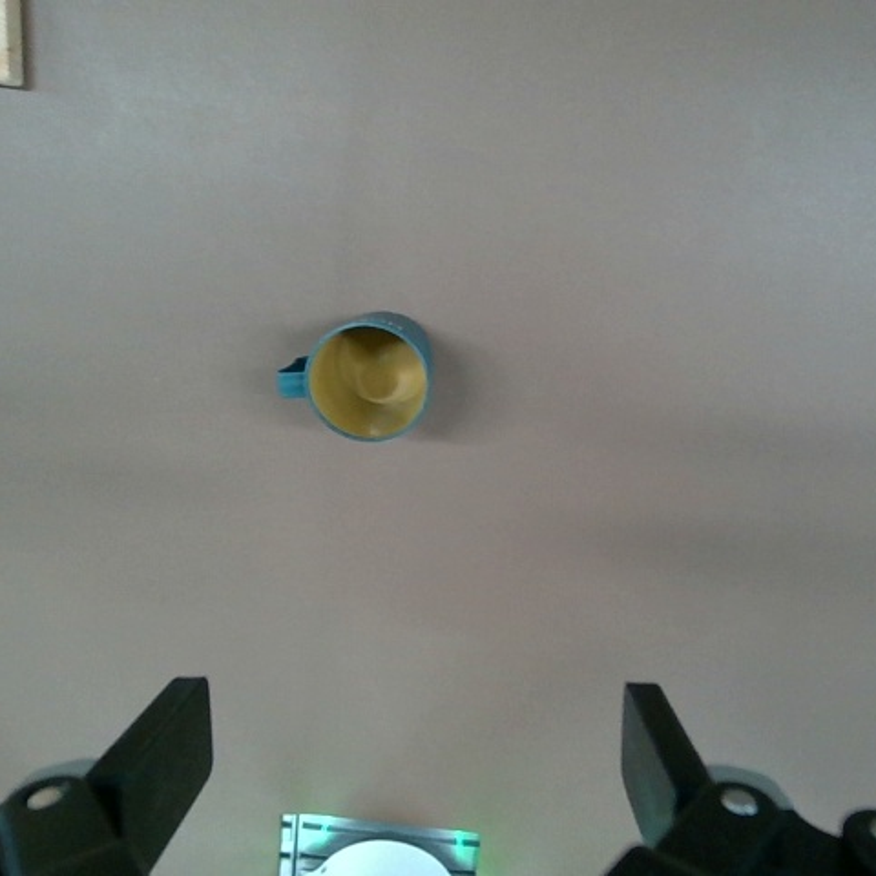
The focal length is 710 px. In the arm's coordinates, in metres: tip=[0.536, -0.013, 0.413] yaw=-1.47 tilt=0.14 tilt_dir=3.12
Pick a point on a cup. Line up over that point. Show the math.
Cup: at (365, 378)
Where the gripper would land: (459, 383)
Offset right in the image ≈ -0.075 m
Offset up in the image ≈ 0.005 m
Image right, in the arm's axes = (cos(yaw), sin(yaw)) = (cos(-1.47), sin(-1.47)) = (0.101, -0.995)
Image up, in the arm's axes = (-sin(yaw), cos(yaw)) = (0.995, 0.101)
Move = offset right · image right + offset up · image up = -0.075 · (0.101, -0.995) + 0.005 · (0.995, 0.101) = (-0.003, 0.075) m
Target = tip + move = (0.536, -0.013) + (-0.003, 0.075) = (0.533, 0.062) m
Length of the move = √((-0.003)² + 0.075²) = 0.075 m
Lined up before moving (within 0.02 m)? 0.075 ≥ 0.02, so no
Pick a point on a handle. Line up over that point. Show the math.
Handle: at (292, 378)
Where the gripper would land: (459, 383)
Offset right in the image ≈ -0.112 m
Offset up in the image ≈ 0.019 m
Image right, in the arm's axes = (cos(yaw), sin(yaw)) = (cos(-1.47), sin(-1.47)) = (0.101, -0.995)
Image up, in the arm's axes = (-sin(yaw), cos(yaw)) = (0.995, 0.101)
Move = offset right · image right + offset up · image up = -0.112 · (0.101, -0.995) + 0.019 · (0.995, 0.101) = (0.008, 0.113) m
Target = tip + move = (0.536, -0.013) + (0.008, 0.113) = (0.544, 0.100) m
Length of the move = √(0.008² + 0.113²) = 0.113 m
Lined up before moving (within 0.02 m)? 0.113 ≥ 0.02, so no
